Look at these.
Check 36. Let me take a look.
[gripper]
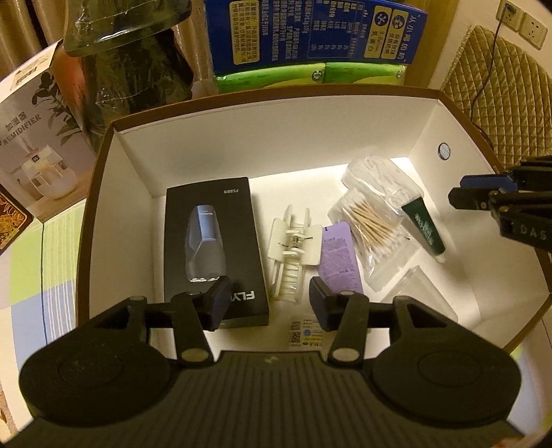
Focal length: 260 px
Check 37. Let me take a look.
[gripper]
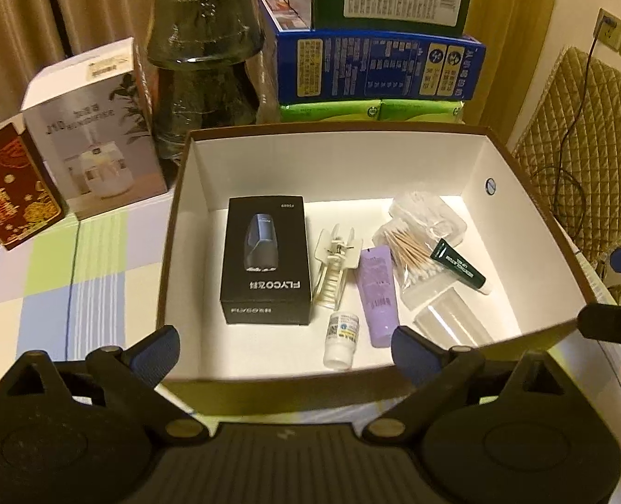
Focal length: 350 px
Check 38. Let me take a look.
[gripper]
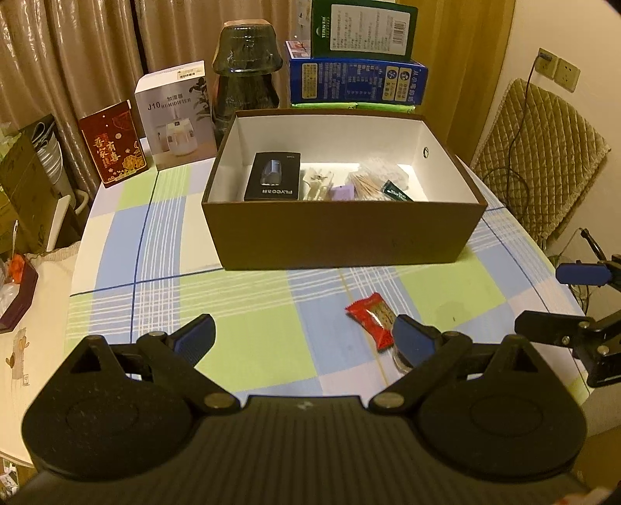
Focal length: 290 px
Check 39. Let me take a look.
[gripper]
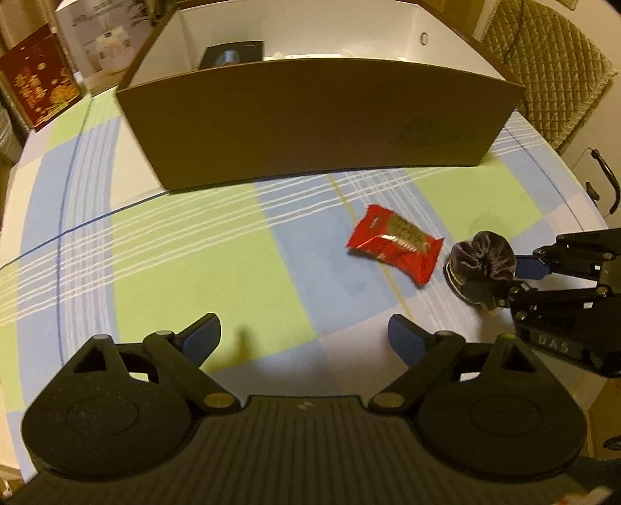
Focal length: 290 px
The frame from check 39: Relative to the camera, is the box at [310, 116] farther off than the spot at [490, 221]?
no
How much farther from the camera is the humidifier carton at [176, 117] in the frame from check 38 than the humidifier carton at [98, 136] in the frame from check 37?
0.147 m
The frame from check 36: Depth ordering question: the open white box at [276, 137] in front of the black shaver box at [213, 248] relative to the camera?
no
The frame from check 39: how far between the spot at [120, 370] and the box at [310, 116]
roughly 0.200 m
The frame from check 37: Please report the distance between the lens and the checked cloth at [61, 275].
roughly 0.336 m
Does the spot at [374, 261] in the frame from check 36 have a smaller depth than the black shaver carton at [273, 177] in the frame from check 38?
yes
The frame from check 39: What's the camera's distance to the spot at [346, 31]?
roughly 0.335 m
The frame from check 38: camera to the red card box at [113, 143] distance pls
roughly 0.443 m
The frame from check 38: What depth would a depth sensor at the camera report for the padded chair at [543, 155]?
roughly 0.648 m
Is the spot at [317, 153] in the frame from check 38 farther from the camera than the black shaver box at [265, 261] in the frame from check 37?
yes
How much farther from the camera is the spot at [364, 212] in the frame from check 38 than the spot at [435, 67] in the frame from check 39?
0.146 m
